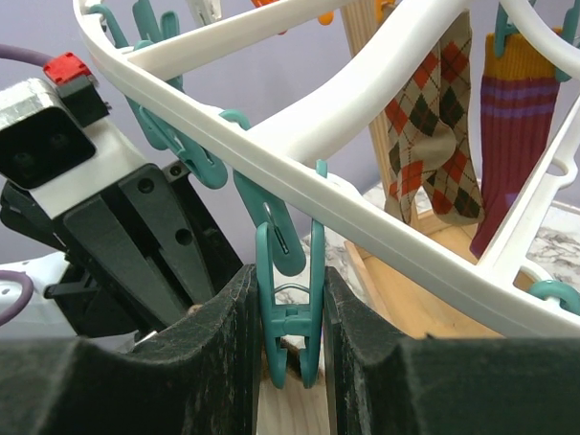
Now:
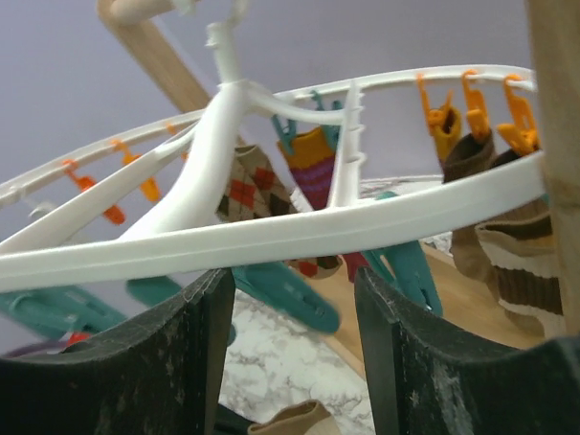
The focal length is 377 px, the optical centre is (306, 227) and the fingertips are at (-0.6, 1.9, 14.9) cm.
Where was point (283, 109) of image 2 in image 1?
[517, 8]
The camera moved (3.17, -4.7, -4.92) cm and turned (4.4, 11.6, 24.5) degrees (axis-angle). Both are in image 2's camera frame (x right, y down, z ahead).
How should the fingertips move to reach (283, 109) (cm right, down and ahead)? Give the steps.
Match in image 1: (517, 8)
Lens distortion: small
Corrected for the turn = (517, 8) rotated by (-4.4, -11.6, -24.5) degrees = (332, 11)
Shift in y = 11 − 109 = -98 px
Pixels from centre = 11 − 227 = -216 px
Depth = (focal length × move down − pixels from centre × move ahead) / shift = (377 × (-4.7) − (-216) × (-4.92)) / (-98) = (-1771.9 − 1062.72) / (-98) = -2834.62 / (-98) = 28.9 cm
Right of the camera = (x − centre x) × depth / focal length = (283 − 306) × 28.9 / 377 = -1.8 cm
Down from the camera = (y − centre y) × depth / focal length = (109 − 227) × 28.9 / 377 = -9.0 cm
From the fingertips = (right, down, depth) − fingertips = (-1.8, -9.0, 28.9) − (-0.6, 1.9, 14.9) = (-1.2, -10.9, 14.0) cm
Would closing now pinch that exact spot? no
